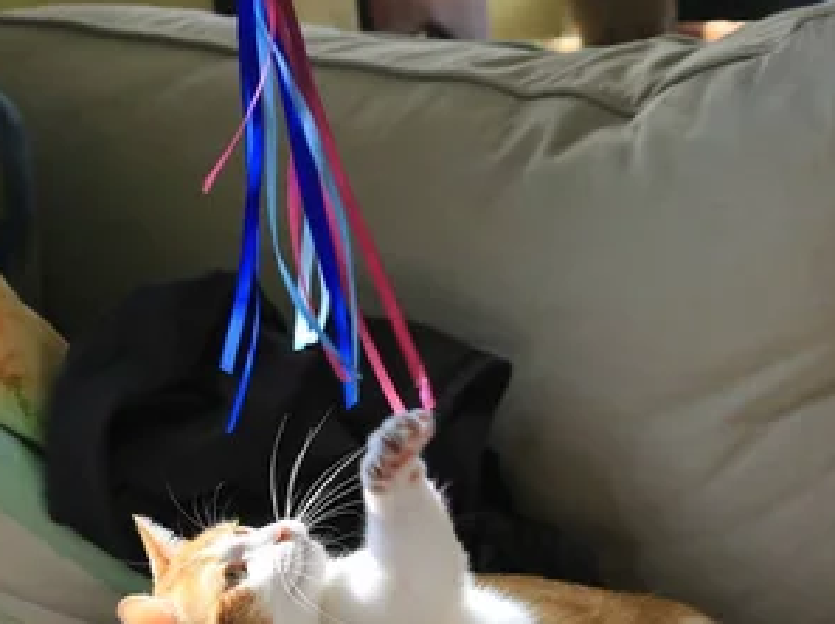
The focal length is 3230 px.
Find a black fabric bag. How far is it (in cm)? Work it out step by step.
Pixel: (212, 470)
Edge pixels: (54, 397), (588, 555)
Size in the image = sqrt((588 - 54)^2 + (555 - 397)^2) = 557 px
True size ≈ 34.9 cm
Depth = focal length * true size / size in the image = 3230 * 34.9 / 557 = 202.4 cm
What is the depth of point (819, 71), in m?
2.05
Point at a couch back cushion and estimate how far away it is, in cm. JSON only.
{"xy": [619, 274], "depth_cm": 206.3}
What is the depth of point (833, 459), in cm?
203.0
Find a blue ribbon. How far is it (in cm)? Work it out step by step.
Pixel: (319, 215)
Edge pixels: (279, 49), (355, 403)
Size in the image = sqrt((355 - 279)^2 + (403 - 49)^2) = 362 px
True size ≈ 19.3 cm
Depth = focal length * true size / size in the image = 3230 * 19.3 / 362 = 172.2 cm
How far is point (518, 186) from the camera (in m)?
2.11
